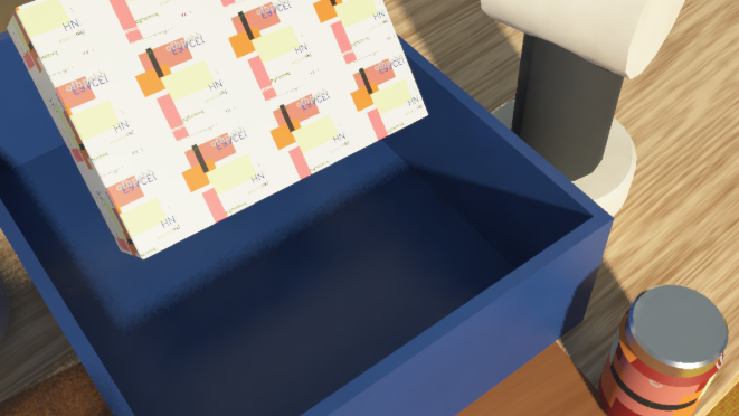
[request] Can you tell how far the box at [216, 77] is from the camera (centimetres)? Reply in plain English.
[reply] Measured from the camera, the box at [216, 77] is 51.2 centimetres away.
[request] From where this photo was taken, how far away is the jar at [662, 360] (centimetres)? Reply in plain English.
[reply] The jar at [662, 360] is at a depth of 48.1 centimetres.
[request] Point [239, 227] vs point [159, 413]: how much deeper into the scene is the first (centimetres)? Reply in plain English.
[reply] Point [239, 227] sits deeper in the scene than point [159, 413], by 9.6 centimetres.
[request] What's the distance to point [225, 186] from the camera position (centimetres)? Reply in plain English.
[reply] Along the camera's viewing axis, point [225, 186] is 51.6 centimetres out.
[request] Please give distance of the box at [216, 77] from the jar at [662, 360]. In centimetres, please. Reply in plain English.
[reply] Going straight from the box at [216, 77] to the jar at [662, 360] covers 30.7 centimetres.
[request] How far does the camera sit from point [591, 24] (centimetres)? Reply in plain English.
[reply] Along the camera's viewing axis, point [591, 24] is 51.0 centimetres out.
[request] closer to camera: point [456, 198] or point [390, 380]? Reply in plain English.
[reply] When point [456, 198] and point [390, 380] are compared by distance to the camera, the closer is point [390, 380].
